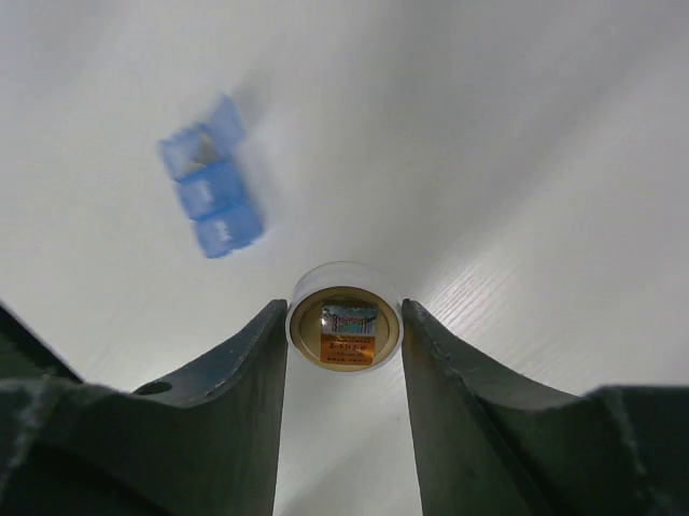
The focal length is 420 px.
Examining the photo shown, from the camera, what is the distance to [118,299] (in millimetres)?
338

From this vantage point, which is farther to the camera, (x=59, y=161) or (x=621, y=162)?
(x=59, y=161)

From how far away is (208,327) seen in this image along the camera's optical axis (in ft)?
1.076

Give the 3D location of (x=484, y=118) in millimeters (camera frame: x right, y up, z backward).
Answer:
(88, 86, -268)

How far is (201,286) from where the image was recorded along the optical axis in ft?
1.059

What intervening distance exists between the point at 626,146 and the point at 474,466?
26.5cm

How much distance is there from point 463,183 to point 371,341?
0.174 m

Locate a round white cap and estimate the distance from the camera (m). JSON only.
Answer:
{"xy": [345, 334], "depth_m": 0.135}

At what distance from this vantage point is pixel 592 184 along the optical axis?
0.862 feet

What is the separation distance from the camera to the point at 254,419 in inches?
3.49

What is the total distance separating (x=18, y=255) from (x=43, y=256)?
0.081 ft

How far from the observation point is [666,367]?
10.76 inches

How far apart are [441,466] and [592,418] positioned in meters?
0.055

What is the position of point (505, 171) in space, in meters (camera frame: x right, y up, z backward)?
(0.103, 0.053, -0.271)

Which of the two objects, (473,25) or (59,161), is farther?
(59,161)

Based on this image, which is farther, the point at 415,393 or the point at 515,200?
the point at 515,200

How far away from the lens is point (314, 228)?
29.9 centimetres

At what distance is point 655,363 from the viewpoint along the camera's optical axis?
274 millimetres
